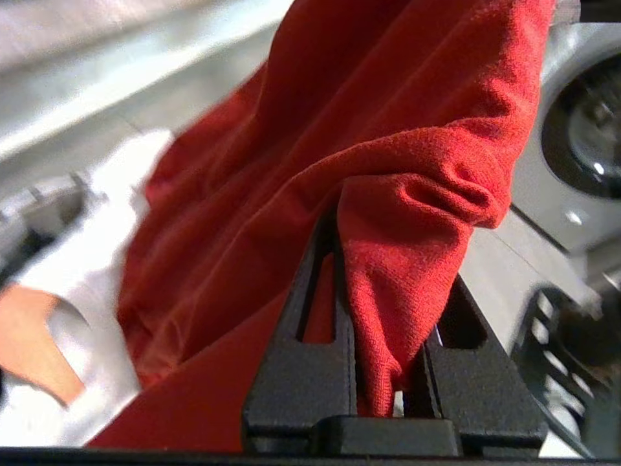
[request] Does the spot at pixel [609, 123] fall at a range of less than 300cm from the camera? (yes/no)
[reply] yes
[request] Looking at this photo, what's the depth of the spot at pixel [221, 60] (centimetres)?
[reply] I'd estimate 113.7cm.
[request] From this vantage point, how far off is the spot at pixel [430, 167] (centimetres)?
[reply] That's 9.9cm.
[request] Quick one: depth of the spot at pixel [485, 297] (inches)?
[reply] About 48.2in from the camera.
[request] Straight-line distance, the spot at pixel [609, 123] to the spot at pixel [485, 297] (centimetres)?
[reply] ~70.5cm
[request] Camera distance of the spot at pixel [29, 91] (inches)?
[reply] That's 26.0in.
